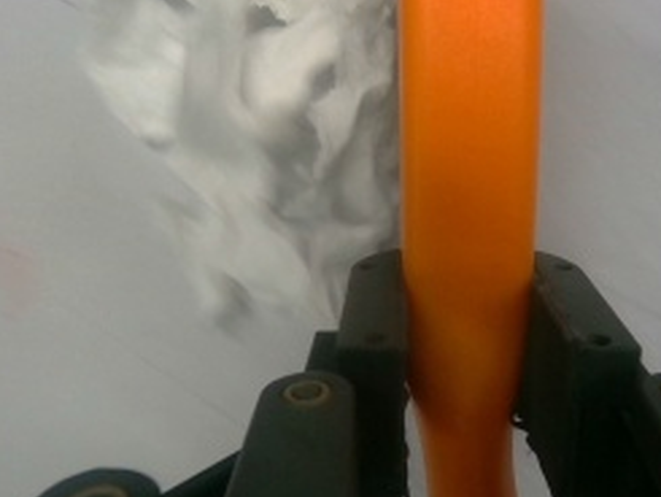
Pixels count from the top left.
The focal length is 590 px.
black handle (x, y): Not in this picture.
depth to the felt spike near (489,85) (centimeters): Not in frame.
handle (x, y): (473,187)
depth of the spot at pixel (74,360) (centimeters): 21.4
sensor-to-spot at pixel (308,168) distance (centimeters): 17.1
